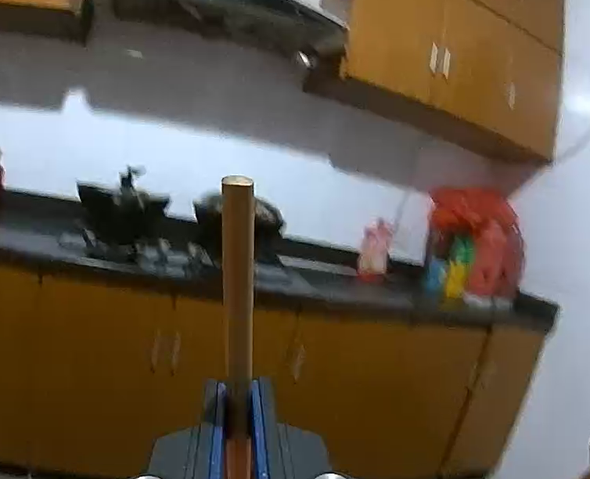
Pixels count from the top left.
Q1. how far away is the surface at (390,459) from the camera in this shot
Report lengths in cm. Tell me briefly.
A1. The distance between the lens and the surface at (390,459) is 167.4 cm.

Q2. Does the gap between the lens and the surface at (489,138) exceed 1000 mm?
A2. Yep

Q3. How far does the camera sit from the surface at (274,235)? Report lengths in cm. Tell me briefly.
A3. The surface at (274,235) has a depth from the camera of 163.8 cm.

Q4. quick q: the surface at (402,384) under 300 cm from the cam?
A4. Yep

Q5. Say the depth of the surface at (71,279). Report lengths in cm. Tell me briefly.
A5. From the lens, the surface at (71,279) is about 119.5 cm away.

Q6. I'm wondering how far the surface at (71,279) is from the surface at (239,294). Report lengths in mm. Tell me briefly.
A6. The distance of the surface at (239,294) from the surface at (71,279) is about 1253 mm.

